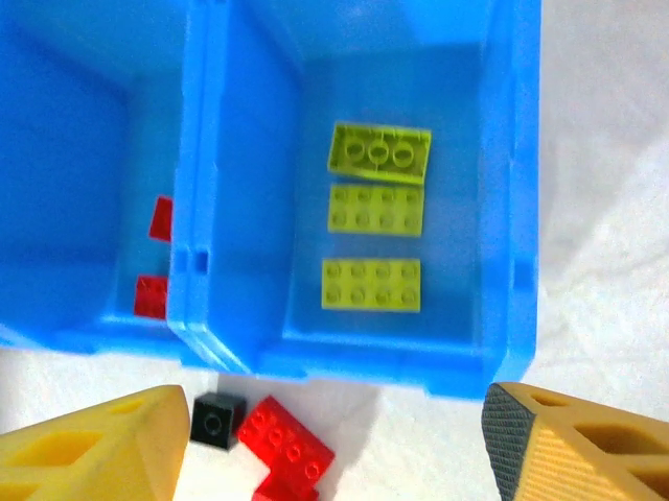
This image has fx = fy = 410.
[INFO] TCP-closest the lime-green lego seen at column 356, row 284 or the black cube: The lime-green lego
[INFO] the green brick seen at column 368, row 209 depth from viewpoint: 279 mm
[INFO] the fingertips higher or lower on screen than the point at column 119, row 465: Higher
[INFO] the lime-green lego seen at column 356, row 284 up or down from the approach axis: Down
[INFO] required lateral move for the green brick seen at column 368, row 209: Right
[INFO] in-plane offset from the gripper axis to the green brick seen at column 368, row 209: Right: 24 mm / down: 25 mm
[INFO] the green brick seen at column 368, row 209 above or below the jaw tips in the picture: Above
